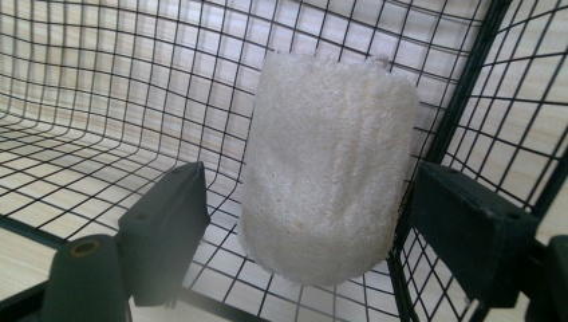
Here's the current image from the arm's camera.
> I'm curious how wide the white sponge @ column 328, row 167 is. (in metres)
Around 0.048 m, I'd say.
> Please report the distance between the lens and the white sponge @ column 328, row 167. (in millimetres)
It's 93 mm away.
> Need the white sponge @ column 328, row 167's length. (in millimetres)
close to 74 mm
